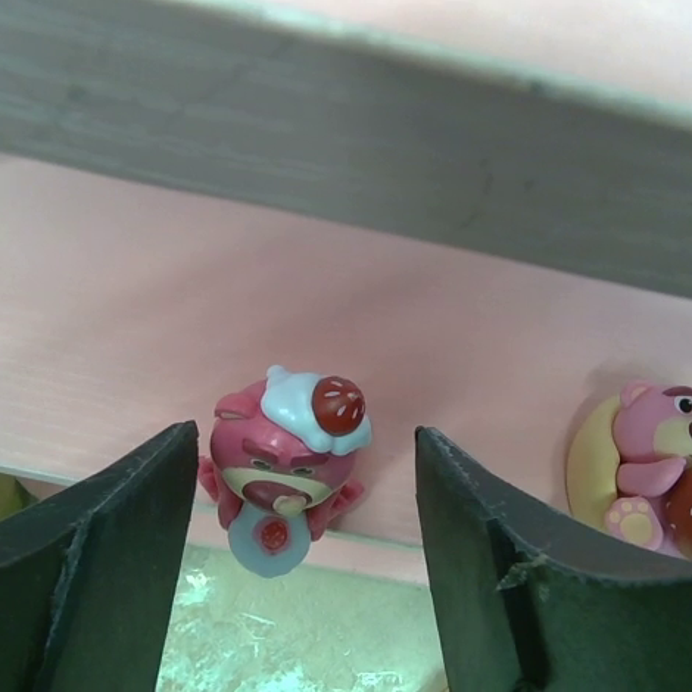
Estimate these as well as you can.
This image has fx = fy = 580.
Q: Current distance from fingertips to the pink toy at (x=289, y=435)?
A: Approximately 2.3 cm.
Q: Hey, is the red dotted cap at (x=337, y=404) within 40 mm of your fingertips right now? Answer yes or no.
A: Yes.
